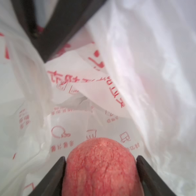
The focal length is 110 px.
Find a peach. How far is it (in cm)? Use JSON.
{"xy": [100, 169], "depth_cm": 7.1}
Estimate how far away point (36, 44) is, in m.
0.066
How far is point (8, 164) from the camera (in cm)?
18.6
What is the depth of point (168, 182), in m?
0.121
